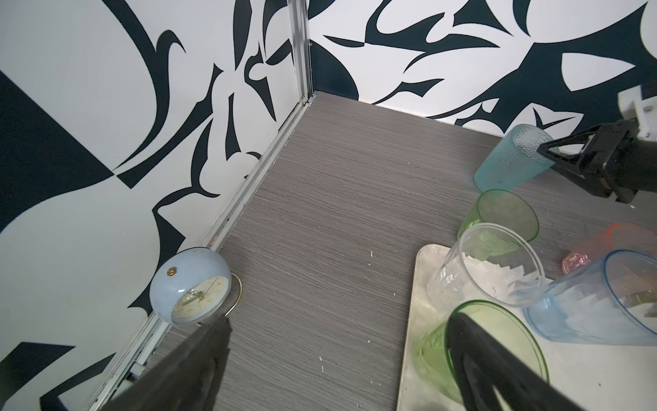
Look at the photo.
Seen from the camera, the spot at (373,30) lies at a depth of 486 mm.
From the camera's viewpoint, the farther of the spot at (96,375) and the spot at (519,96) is the spot at (519,96).
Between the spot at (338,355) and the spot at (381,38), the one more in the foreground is the spot at (338,355).
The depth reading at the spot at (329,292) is 345 mm.
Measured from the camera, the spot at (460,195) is 447 mm away.
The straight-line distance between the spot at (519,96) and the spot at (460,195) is 242 mm.
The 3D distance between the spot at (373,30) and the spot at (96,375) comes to 714 mm.
